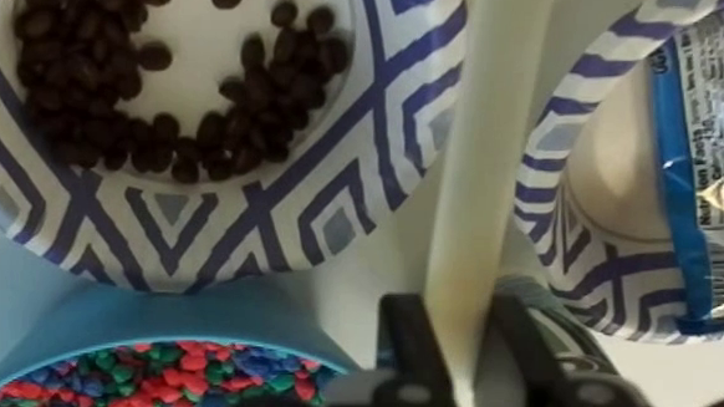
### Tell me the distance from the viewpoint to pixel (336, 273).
13.2 inches.

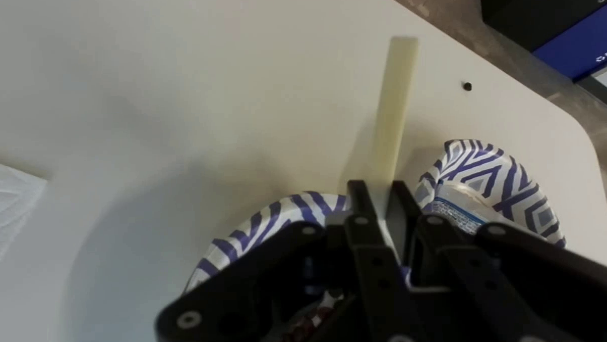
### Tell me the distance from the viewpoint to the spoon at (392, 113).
6.0 inches.

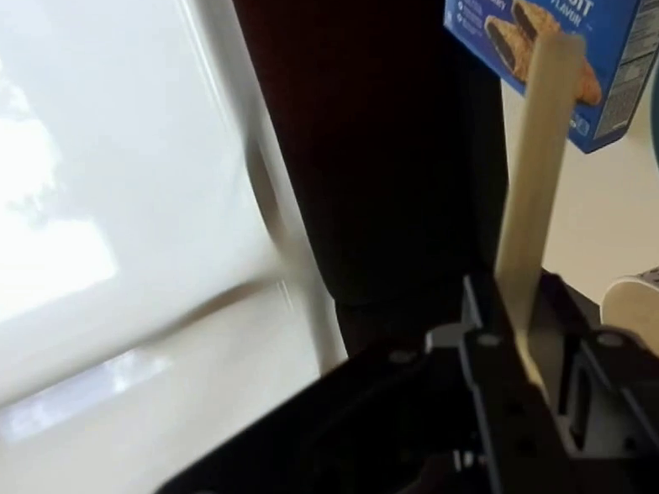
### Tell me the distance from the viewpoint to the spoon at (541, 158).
5.6 inches.

